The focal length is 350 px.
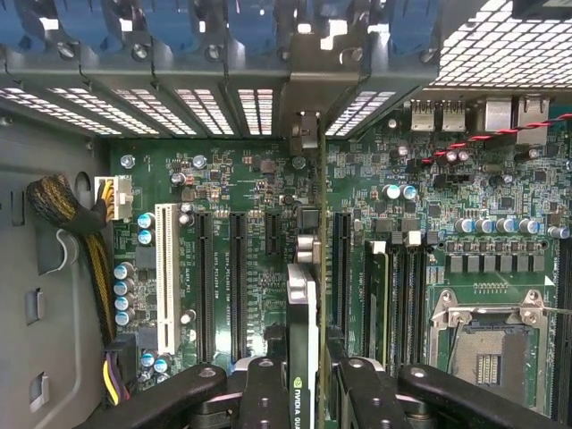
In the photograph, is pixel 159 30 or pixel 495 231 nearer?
pixel 159 30

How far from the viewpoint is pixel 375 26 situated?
3.84 inches

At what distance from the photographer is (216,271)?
21.1 cm

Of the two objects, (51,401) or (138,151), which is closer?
(51,401)

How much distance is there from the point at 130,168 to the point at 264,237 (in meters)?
0.09

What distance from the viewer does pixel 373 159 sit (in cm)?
21.1

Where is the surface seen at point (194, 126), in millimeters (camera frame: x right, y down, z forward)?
(-45, -45, 172)

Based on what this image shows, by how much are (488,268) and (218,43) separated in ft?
0.65

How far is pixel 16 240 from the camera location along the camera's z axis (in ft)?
0.46

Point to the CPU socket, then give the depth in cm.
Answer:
[487,343], 21.8 cm

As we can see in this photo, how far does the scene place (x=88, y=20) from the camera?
85 millimetres

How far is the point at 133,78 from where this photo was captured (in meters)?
0.10

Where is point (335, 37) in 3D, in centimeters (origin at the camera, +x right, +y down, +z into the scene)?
(1.4, -5.2, 10.0)

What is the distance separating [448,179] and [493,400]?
146mm

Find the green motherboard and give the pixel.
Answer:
(242,188)

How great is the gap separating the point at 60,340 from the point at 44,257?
43 mm

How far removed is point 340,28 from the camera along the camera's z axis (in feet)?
0.33

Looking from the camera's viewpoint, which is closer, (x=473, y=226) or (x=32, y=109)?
(x=32, y=109)

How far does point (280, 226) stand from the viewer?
209mm

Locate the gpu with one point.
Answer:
(303,296)
